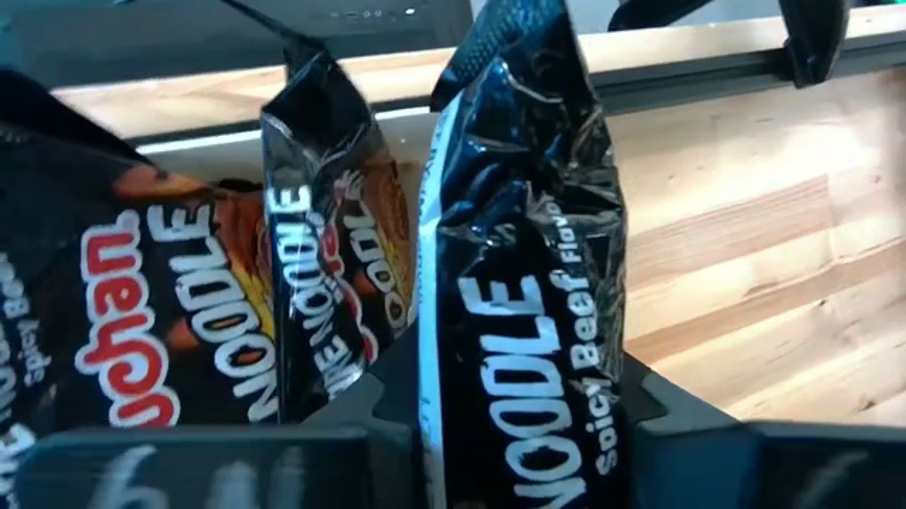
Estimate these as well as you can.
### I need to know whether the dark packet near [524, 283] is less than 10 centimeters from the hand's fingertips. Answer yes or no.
Yes

